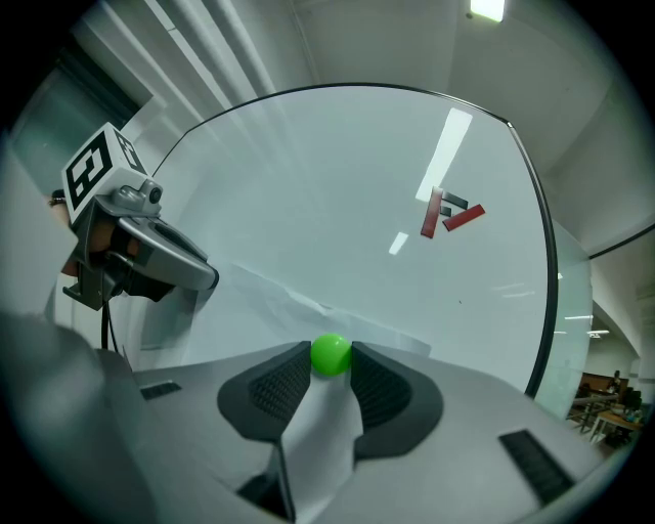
Question: Where in the image do you see the small round green magnet, and how far from the camera (in inches)? If it isn't there, say 'absent'.
Answer: (330, 353), 4 in

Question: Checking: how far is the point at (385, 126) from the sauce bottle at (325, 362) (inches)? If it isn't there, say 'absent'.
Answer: absent

Question: Guess how far the point at (452, 166) is from the lens. In inches, please.
Answer: 5 in

Question: What's the camera's distance to the point at (262, 333) (inches)?
Answer: 4 in

